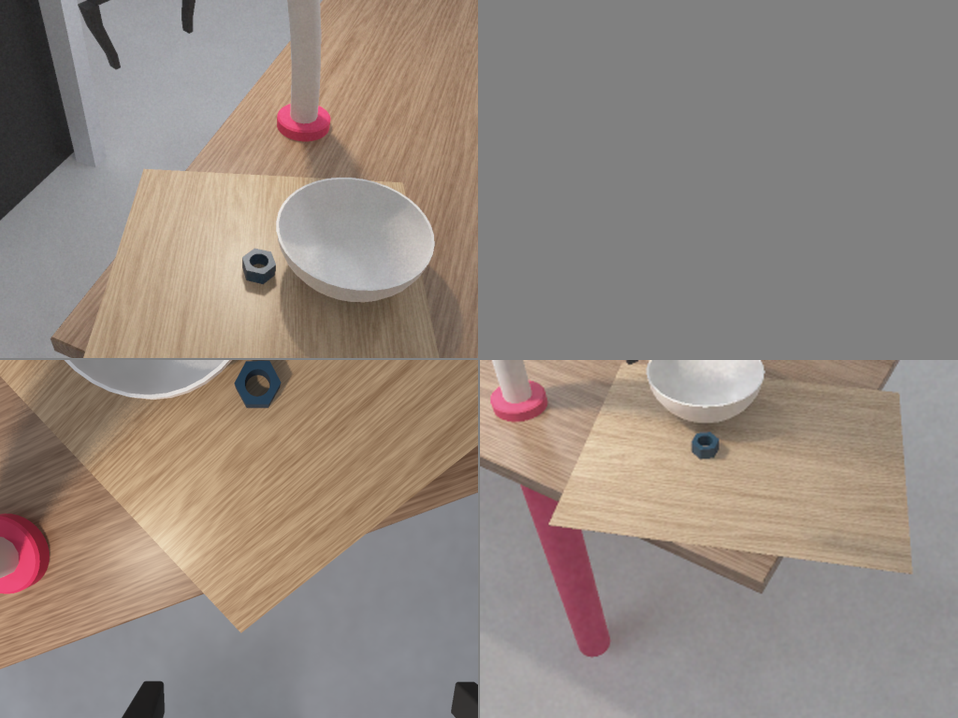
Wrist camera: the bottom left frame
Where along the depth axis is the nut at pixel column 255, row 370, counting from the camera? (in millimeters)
322 mm
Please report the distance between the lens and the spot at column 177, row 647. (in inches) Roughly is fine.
52 in
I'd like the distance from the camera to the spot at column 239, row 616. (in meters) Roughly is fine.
0.39 m
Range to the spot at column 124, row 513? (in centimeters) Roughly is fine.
37 cm
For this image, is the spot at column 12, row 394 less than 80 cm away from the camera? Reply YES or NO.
YES
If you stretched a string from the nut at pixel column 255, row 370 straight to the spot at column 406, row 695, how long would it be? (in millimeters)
1390 mm
